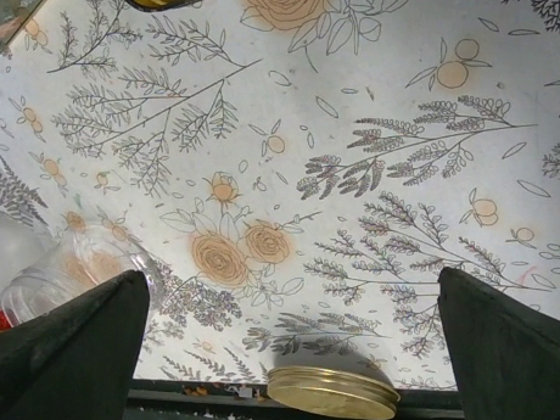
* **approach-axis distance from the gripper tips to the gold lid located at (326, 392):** 36 millimetres.
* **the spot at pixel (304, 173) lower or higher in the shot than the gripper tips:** Higher.
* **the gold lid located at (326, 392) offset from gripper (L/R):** Right 20 millimetres.
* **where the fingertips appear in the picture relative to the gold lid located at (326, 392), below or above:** Above.
